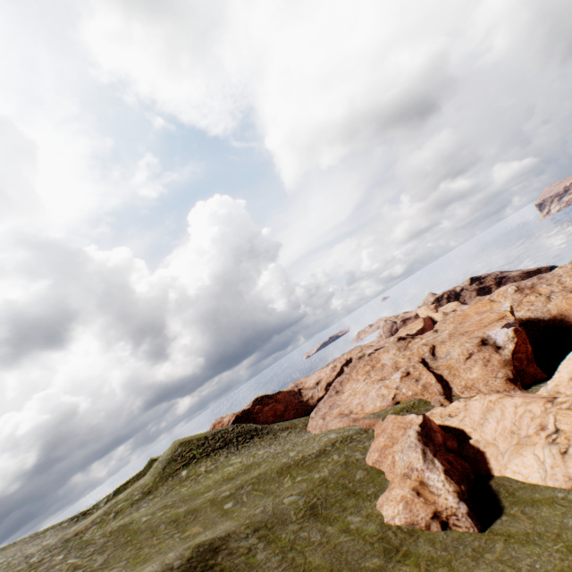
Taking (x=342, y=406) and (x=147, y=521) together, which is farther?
(x=342, y=406)

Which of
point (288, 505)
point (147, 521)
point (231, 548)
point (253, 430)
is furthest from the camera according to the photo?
point (253, 430)

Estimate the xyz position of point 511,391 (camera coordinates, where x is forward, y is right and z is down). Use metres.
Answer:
(29.78, 23.50, 10.94)

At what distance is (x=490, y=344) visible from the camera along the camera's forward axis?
1395 inches

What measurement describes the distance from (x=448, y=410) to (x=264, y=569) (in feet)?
67.5

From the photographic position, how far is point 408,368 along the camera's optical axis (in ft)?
140

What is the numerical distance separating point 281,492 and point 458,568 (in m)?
14.3

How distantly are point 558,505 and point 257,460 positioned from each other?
95.5 feet

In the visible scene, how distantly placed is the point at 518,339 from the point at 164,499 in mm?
45694

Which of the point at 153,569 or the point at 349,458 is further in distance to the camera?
the point at 349,458

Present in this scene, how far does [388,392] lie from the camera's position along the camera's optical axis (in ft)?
135

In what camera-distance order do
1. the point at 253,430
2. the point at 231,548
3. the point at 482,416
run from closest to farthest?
1. the point at 231,548
2. the point at 482,416
3. the point at 253,430

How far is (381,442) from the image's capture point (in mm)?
24938

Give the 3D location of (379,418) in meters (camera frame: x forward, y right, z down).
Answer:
(33.66, 10.99, 15.62)

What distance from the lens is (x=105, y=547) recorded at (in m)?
22.2

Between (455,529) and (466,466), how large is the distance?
6.16 metres

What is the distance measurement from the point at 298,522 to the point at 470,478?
1074 cm

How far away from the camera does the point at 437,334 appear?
175ft

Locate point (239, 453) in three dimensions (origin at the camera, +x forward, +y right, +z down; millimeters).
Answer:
(41625, -6699, 24390)

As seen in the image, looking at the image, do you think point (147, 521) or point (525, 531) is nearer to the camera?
point (525, 531)

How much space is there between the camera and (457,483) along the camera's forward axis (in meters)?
15.5

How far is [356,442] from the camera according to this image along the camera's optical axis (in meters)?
28.8

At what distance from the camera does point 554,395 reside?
21.7m
